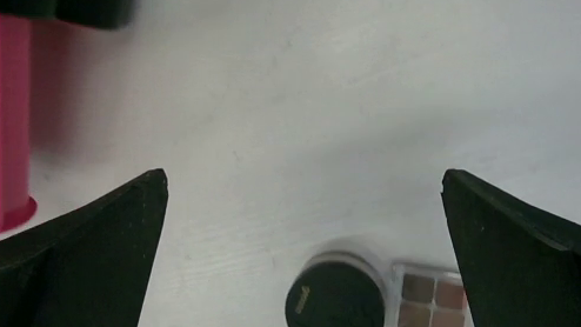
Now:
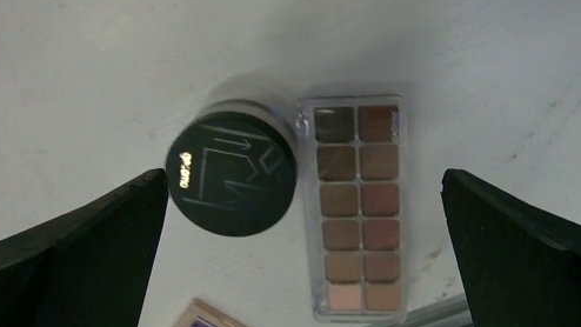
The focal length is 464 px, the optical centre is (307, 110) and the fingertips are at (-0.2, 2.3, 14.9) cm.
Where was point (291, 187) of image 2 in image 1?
out of view
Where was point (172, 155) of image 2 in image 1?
[294, 287]
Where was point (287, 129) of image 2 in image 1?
[381, 284]
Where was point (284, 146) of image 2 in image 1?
[378, 297]
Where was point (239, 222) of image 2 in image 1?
out of view
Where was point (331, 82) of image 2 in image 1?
[419, 254]
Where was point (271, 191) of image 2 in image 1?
out of view
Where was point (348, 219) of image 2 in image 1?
out of view
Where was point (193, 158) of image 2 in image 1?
[311, 292]
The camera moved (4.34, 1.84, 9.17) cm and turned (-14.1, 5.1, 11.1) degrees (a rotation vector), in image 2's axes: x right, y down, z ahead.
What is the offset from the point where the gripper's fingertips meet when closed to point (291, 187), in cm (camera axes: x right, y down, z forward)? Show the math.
Match in image 1: out of view, so can't triangulate
Depth ≈ 21.8 cm
Right of the camera = (x - centre x) × depth / focal length = (291 - 307) × 21.8 / 464 = -0.8 cm
Down from the camera = (y - centre y) × depth / focal length = (187 - 110) × 21.8 / 464 = 3.6 cm
From the fingertips = (right, down, depth) - fingertips = (-0.8, 3.6, 21.8) - (-0.2, 2.3, 14.9) = (-0.6, 1.3, 6.9) cm
Would the fingertips close on that exact spot? no
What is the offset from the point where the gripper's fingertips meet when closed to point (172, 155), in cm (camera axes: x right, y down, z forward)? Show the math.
Match in image 1: (294, 287)
Lens distortion: small
With the camera's turn undone = (294, 287) rotated by (14.1, -5.1, -11.1) degrees = (276, 169)
Shift in x = 276 - 172 = 104 px
Pixels from centre = 276 - 307 = -31 px
Depth = (focal length × move right - pixels from centre × move ahead) / shift = (464 × 4.34 - (-31) × 9.17) / 104 = (2013.76 - (-284.27)) / 104 = 2298.03 / 104 = 22.1 cm
Right of the camera = (x - centre x) × depth / focal length = (172 - 307) × 22.1 / 464 = -6.4 cm
Down from the camera = (y - centre y) × depth / focal length = (155 - 110) × 22.1 / 464 = 2.1 cm
From the fingertips = (right, down, depth) - fingertips = (-6.4, 2.1, 22.1) - (-0.2, 2.3, 14.9) = (-6.2, -0.2, 7.2) cm
Would the fingertips close on that exact spot? no
